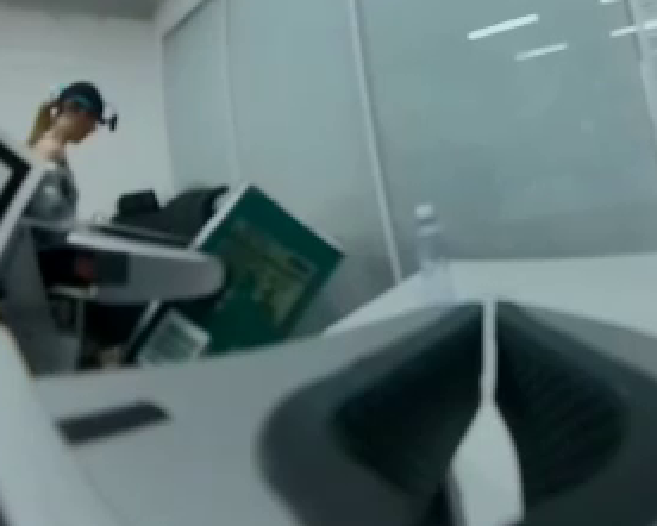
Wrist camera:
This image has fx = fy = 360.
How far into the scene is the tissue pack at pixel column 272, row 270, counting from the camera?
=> Depth: 261 mm.
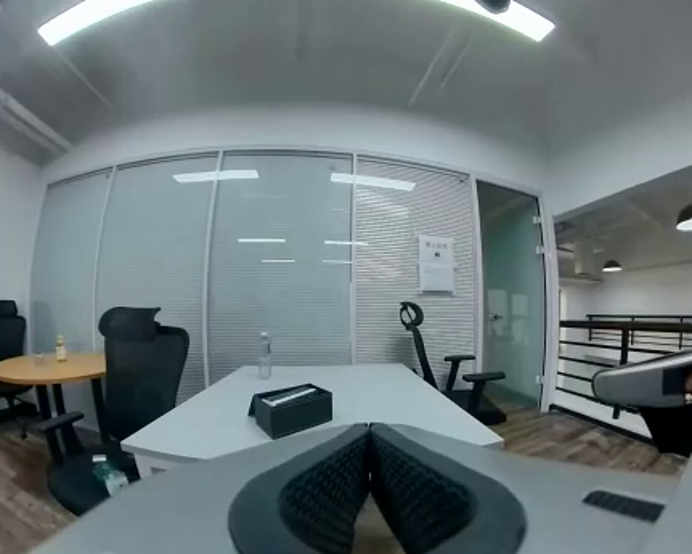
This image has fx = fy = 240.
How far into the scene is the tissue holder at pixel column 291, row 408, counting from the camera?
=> Depth: 586 mm.
